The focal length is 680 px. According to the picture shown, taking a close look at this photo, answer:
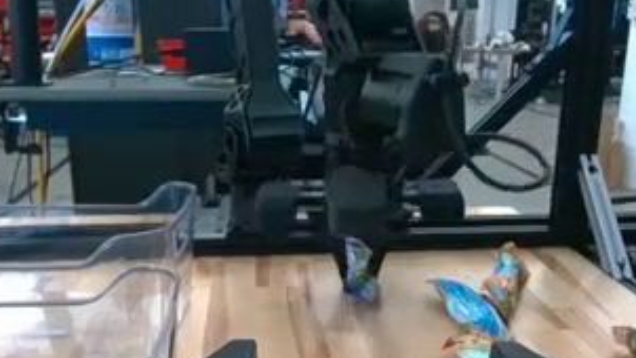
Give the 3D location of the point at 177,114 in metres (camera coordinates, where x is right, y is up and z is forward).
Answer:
(-0.188, 0.084, 0.926)

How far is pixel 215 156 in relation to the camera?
0.742m

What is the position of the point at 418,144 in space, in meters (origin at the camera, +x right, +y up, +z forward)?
(0.076, 0.026, 0.530)

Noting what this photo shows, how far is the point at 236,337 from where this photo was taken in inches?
20.98

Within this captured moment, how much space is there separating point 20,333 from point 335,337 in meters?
0.249

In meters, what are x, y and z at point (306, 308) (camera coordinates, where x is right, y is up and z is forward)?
(-0.010, -0.113, 0.588)

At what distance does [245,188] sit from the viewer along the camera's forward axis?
72.8 cm

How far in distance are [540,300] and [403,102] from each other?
22.9 centimetres

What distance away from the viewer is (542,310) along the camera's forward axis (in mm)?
580

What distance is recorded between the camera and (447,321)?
561 millimetres

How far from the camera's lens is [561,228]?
0.772m

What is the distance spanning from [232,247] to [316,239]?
3.64 inches

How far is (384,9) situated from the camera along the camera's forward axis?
0.546m

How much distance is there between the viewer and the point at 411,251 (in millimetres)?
738

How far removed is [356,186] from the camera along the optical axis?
558 millimetres

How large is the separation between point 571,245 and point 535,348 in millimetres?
297

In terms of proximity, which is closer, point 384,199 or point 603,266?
point 384,199

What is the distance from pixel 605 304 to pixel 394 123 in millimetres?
252

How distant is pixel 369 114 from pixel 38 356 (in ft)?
1.035
